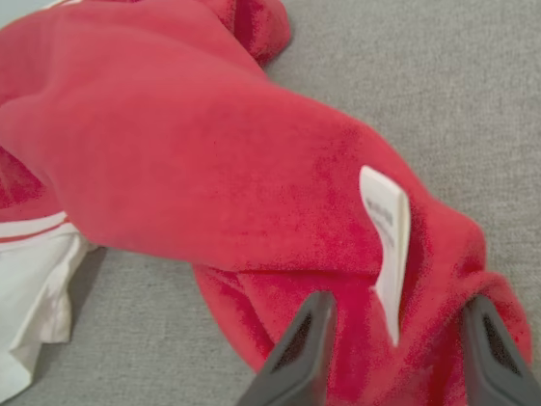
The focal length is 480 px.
Input: What is the range offset of point (167, 40) behind point (291, 257)?
1: 14.0 cm
2: 3.0 cm
3: 1.4 cm
4: 6.5 cm
Output: 4
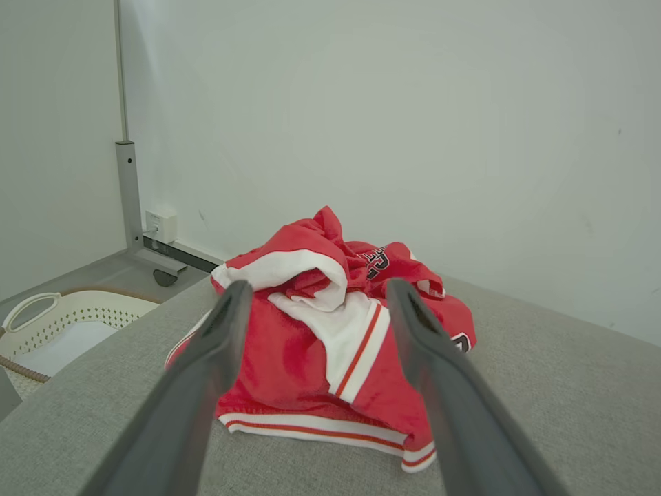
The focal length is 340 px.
Input: What is the range offset of point (467, 212) behind point (85, 445)?
1: 29.7 cm
2: 51.1 cm
Output: 2
